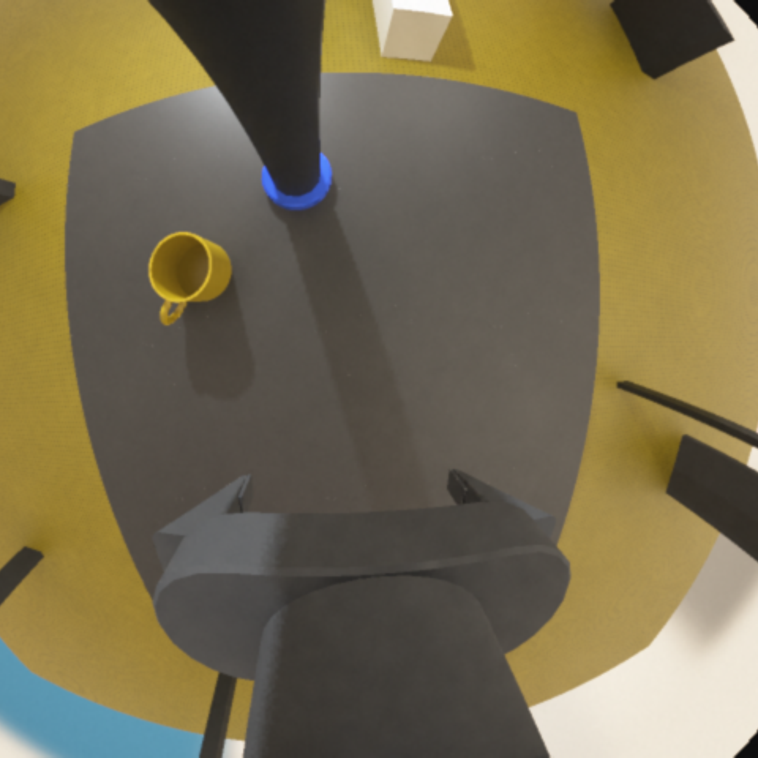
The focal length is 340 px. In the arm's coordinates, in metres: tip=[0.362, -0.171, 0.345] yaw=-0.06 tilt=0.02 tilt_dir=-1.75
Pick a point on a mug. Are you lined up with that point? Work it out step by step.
Mug: pixel (187, 272)
Going straight down, the gripper lands at: (336, 364)
Gap right in the image ≈ -0.200 m
Gap up in the image ≈ 0.133 m
Image right, in the arm's axes = (cos(yaw), sin(yaw)) = (cos(-0.06), sin(-0.06)) = (0.998, -0.060)
Image up, in the arm's axes = (-sin(yaw), cos(yaw)) = (0.060, 0.998)
Move = gap right · image right + gap up · image up = -0.200 · (0.998, -0.060) + 0.133 · (0.060, 0.998) = (-0.192, 0.145) m
Target = tip + move = (0.362, -0.171) + (-0.192, 0.145) = (0.170, -0.026) m
Distance to move = √((-0.192)² + 0.145²) = 0.241 m
Lined up (within 0.02 m)? 0.241 ≥ 0.02, so no
